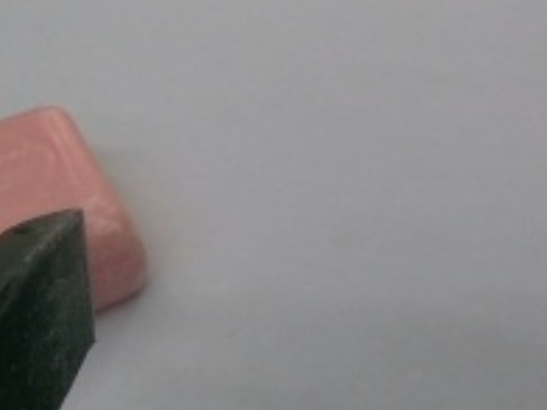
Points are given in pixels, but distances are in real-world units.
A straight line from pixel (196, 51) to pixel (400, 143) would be 116 millimetres long.
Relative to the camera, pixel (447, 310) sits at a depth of 149 millimetres.
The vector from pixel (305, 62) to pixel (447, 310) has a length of 140 millimetres.
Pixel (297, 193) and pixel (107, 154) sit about 75 millimetres from each other.
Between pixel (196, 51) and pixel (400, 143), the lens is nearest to pixel (400, 143).
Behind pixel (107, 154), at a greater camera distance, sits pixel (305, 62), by 36 millimetres.
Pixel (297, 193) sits 190 millimetres from the camera.
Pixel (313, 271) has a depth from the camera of 164 millimetres.
